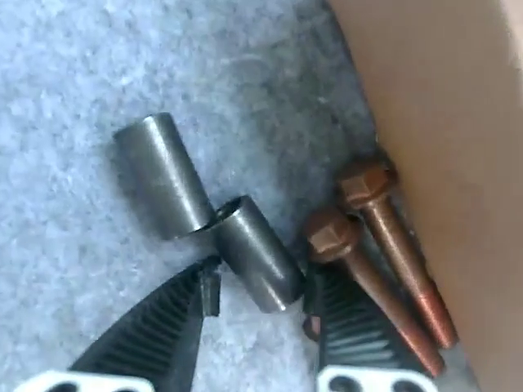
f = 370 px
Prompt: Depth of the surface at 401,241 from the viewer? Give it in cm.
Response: 11.5

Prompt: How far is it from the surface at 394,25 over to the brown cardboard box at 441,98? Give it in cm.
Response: 1.9

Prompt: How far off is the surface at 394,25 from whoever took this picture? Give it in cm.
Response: 7.9

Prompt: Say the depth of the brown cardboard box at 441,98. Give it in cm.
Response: 7.4

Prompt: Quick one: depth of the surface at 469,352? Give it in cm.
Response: 12.5

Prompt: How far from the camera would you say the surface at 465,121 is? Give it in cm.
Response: 7.0

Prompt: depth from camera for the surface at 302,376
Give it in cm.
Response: 13.0

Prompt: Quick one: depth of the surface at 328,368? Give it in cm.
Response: 7.9

